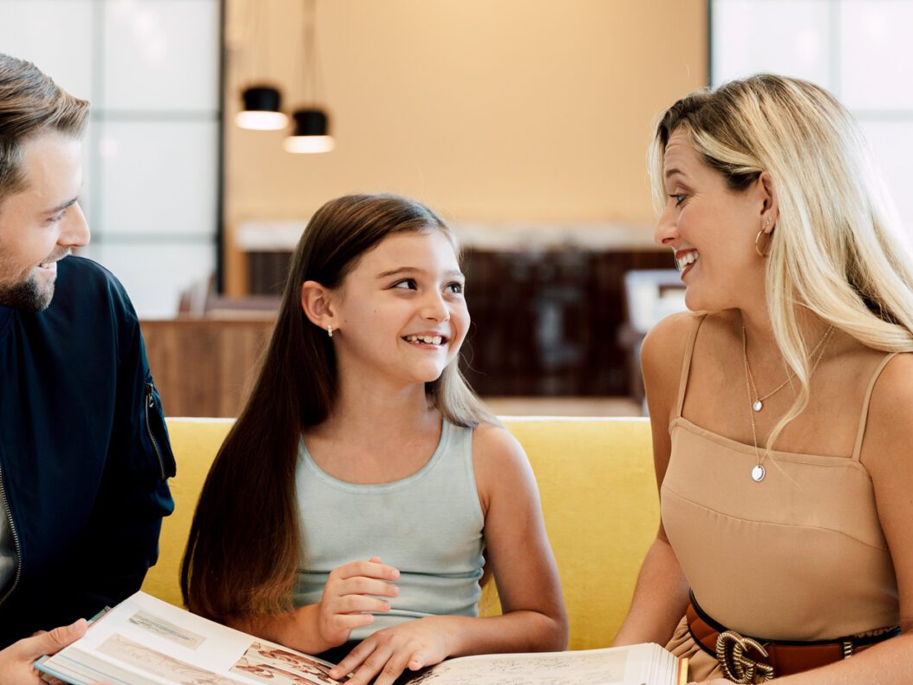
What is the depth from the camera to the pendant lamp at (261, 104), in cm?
756.6
